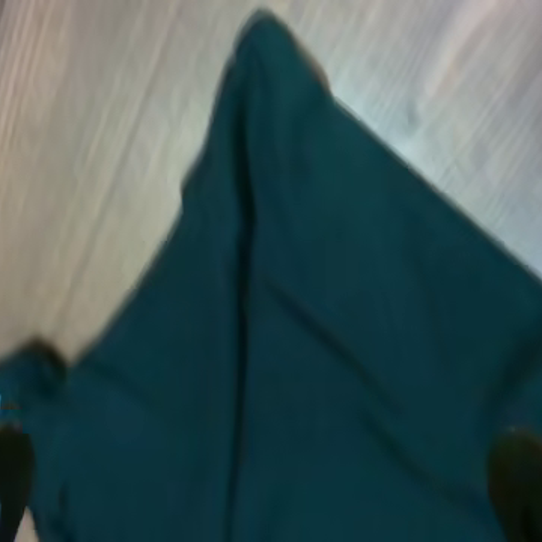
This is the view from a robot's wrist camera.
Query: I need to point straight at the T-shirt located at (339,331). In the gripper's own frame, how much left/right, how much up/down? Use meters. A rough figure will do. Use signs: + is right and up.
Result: +0.06, -0.13
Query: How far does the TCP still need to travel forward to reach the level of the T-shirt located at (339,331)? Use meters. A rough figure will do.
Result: 0.26
